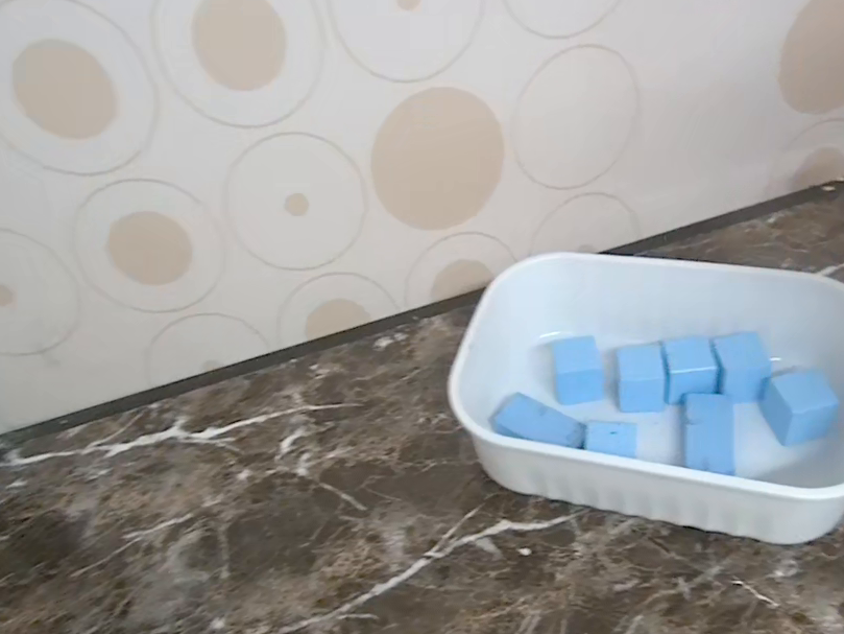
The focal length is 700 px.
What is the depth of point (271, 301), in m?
0.575
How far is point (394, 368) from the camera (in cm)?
53.8
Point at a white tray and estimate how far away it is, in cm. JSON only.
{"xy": [786, 497], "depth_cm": 35.4}
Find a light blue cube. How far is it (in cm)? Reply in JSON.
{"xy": [744, 358], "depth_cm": 45.1}
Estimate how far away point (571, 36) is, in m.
0.502
